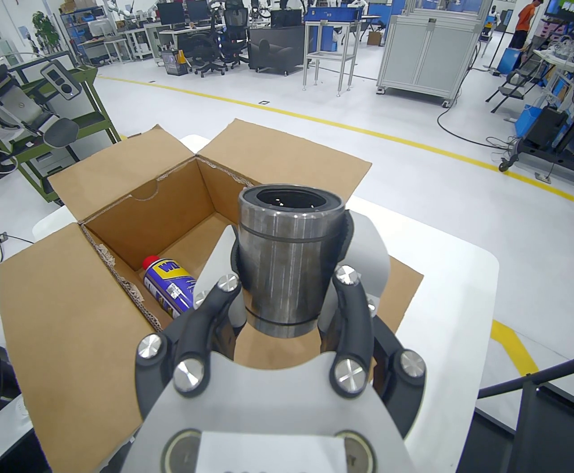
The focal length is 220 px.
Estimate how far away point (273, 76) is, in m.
3.698
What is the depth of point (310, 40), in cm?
337.1
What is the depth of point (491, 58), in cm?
405.2
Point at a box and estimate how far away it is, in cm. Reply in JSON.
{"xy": [112, 188], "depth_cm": 35.5}
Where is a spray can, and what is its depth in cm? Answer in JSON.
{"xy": [168, 285], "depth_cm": 34.0}
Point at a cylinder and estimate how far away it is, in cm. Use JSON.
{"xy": [287, 264], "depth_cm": 9.0}
